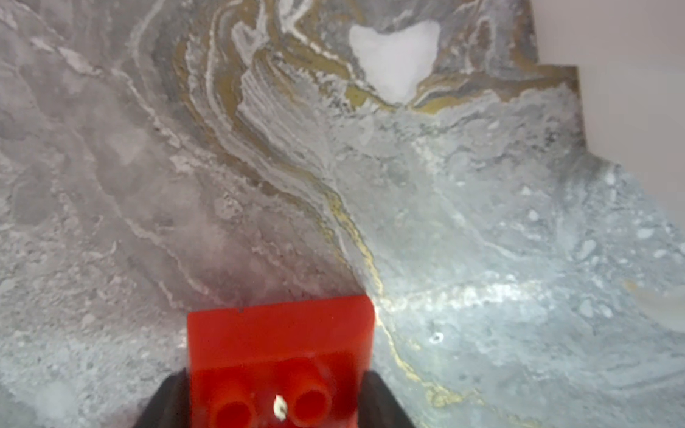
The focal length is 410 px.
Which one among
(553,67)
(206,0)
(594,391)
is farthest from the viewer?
(594,391)

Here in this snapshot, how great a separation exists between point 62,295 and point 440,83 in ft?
0.358

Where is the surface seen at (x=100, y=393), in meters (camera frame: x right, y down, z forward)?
(-0.069, 0.047, 0.113)

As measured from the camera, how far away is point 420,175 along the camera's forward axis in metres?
0.108

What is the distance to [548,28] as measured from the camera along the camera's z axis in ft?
0.317

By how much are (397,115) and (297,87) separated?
2.5 centimetres

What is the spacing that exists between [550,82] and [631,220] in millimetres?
43

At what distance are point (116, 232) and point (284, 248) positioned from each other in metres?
0.043

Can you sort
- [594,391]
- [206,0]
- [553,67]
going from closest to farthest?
[206,0]
[553,67]
[594,391]

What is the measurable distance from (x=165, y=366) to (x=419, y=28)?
0.106m

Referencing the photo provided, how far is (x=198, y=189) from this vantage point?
98 millimetres

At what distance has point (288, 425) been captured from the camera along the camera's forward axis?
10.0 centimetres

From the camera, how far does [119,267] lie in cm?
10.1

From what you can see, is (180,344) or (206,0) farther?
(180,344)

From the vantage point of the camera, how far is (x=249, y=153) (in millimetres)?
98

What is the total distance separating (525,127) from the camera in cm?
10.9

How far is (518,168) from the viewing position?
0.112 metres

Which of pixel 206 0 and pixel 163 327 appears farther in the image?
pixel 163 327

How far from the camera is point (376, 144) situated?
0.103m

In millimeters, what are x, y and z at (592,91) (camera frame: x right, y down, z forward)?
(56, -27, 101)

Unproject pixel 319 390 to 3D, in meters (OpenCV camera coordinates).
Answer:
(-0.006, 0.035, 0.093)

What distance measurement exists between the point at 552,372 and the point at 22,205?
0.152m

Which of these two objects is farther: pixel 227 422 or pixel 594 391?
pixel 594 391
